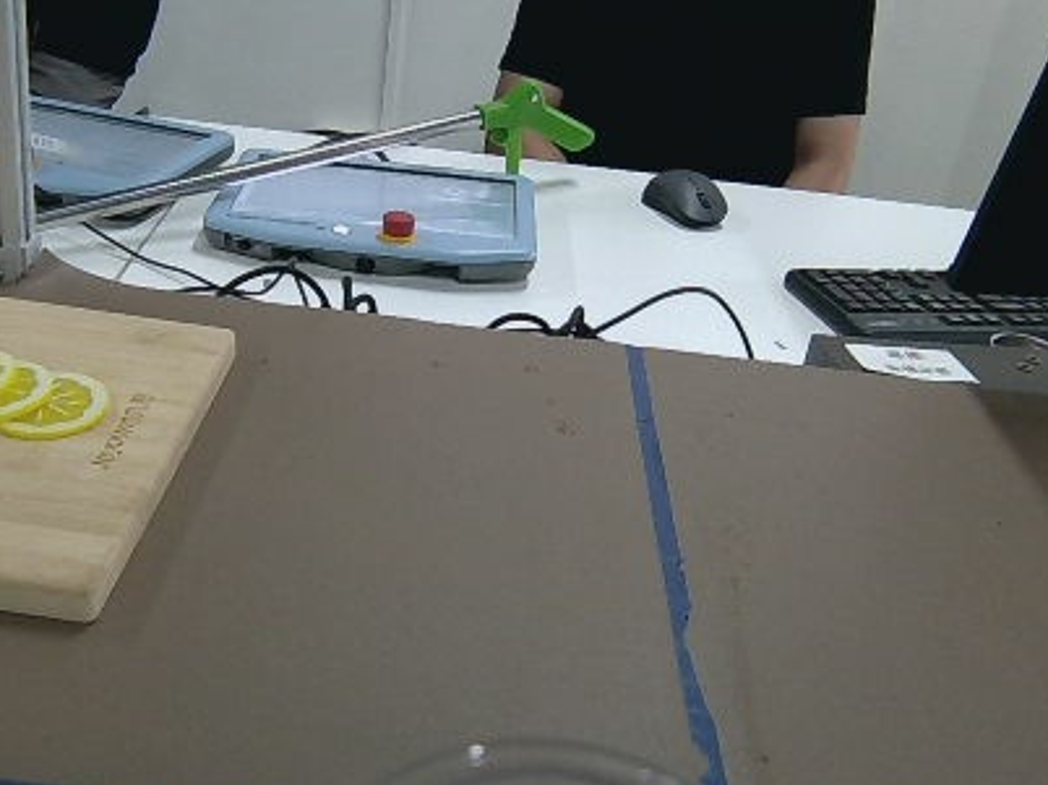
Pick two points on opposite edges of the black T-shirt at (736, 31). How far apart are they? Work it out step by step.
Actual span ≈ 46.6 cm
Edges: (519, 10), (870, 45)
Apparent span = √((870 − 519)² + (45 − 10)²) = 353 px
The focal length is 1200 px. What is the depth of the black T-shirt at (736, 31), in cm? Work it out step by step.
Depth = focal length × actual span ÷ apparent span = 1200 × 46.6 ÷ 353 = 158.4 cm
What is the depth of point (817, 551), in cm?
57.0
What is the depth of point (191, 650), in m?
0.47
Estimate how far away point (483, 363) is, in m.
0.70
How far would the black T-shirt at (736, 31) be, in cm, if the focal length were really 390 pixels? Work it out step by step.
Depth = focal length × actual span ÷ apparent span = 390 × 46.6 ÷ 353 = 51.5 cm
